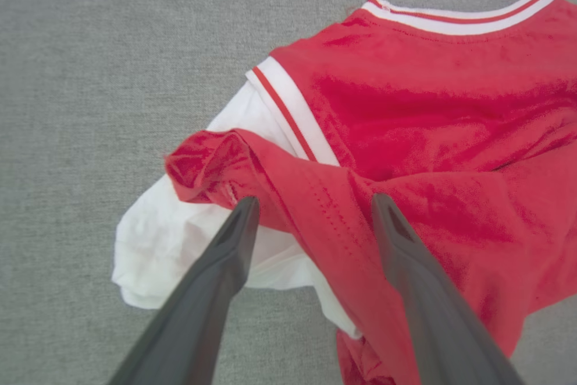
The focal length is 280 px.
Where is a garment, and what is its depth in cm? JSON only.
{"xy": [508, 115], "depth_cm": 17.7}
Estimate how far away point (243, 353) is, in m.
0.145
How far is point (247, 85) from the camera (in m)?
0.160
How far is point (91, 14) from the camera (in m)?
0.163
